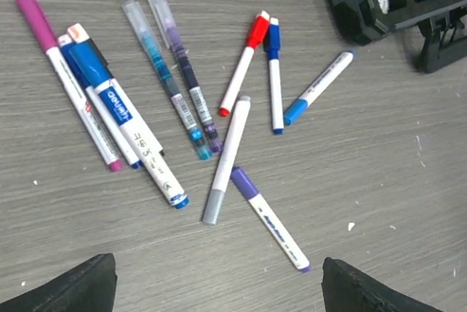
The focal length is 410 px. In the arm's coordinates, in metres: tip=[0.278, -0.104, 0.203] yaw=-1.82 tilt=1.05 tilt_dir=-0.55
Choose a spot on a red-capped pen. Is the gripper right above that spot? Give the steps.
Red-capped pen: at (259, 28)
Going straight down, the gripper lands at: (108, 261)
Error right in the picture ≈ 0.126 m
Error up in the picture ≈ 0.213 m
Picture right, in the arm's axes = (cos(yaw), sin(yaw)) = (cos(-1.82), sin(-1.82)) = (-0.247, -0.969)
Picture up, in the arm's axes = (-sin(yaw), cos(yaw)) = (0.969, -0.247)
Move = error right × picture right + error up × picture up = 0.126 × (-0.247, -0.969) + 0.213 × (0.969, -0.247) = (0.175, -0.175) m
New position = tip + move = (0.278, -0.104) + (0.175, -0.175) = (0.453, -0.279) m
Length of the move = √(0.175² + (-0.175)²) = 0.247 m
Lined up (within 0.02 m)? 0.247 ≥ 0.02, so no
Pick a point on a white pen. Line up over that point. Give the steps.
White pen: at (242, 106)
Going straight down, the gripper lands at: (108, 261)
Error right in the picture ≈ 0.112 m
Error up in the picture ≈ 0.137 m
Picture right, in the arm's axes = (cos(yaw), sin(yaw)) = (cos(-1.82), sin(-1.82)) = (-0.247, -0.969)
Picture up, in the arm's axes = (-sin(yaw), cos(yaw)) = (0.969, -0.247)
Move = error right × picture right + error up × picture up = 0.112 × (-0.247, -0.969) + 0.137 × (0.969, -0.247) = (0.105, -0.142) m
New position = tip + move = (0.278, -0.104) + (0.105, -0.142) = (0.383, -0.246) m
Length of the move = √(0.105² + (-0.142)²) = 0.177 m
Lined up already (within 0.02 m)? 0.177 ≥ 0.02, so no
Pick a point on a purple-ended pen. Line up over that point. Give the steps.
Purple-ended pen: at (245, 185)
Going straight down, the gripper lands at: (108, 261)
Error right in the picture ≈ 0.117 m
Error up in the picture ≈ 0.067 m
Picture right, in the arm's axes = (cos(yaw), sin(yaw)) = (cos(-1.82), sin(-1.82)) = (-0.247, -0.969)
Picture up, in the arm's axes = (-sin(yaw), cos(yaw)) = (0.969, -0.247)
Move = error right × picture right + error up × picture up = 0.117 × (-0.247, -0.969) + 0.067 × (0.969, -0.247) = (0.036, -0.130) m
New position = tip + move = (0.278, -0.104) + (0.036, -0.130) = (0.314, -0.234) m
Length of the move = √(0.036² + (-0.130)²) = 0.135 m
Lined up already (within 0.02 m)? 0.135 ≥ 0.02, so no
